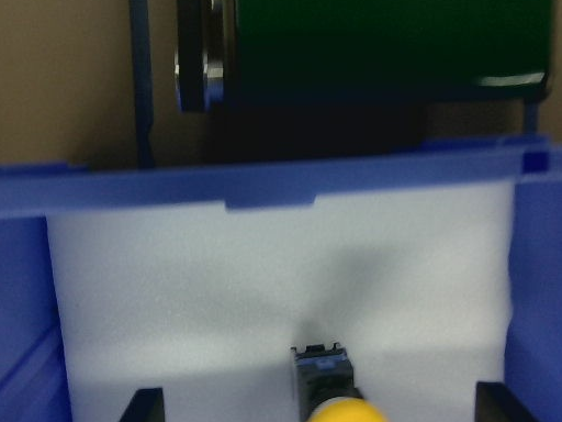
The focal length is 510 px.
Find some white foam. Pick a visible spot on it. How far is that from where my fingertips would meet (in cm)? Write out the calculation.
Where the fingertips would meet: at (316, 397), depth ≈ 16.0 cm
White foam: at (190, 299), depth ≈ 28.9 cm
Forward = object depth - fingertip depth = 28.9 - 16.0 = 12.9 cm
Right of the fingertips ≈ -6.2 cm
Down from the fingertips ≈ -0.9 cm
Straight-line distance = sqrt(forward^2 + right^2 + down^2) = sqrt(12.9^2 + (-6.2)^2 + (-0.9)^2) = 14.3 cm
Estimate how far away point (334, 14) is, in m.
0.226
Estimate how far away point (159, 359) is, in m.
0.291
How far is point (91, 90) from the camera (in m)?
0.285
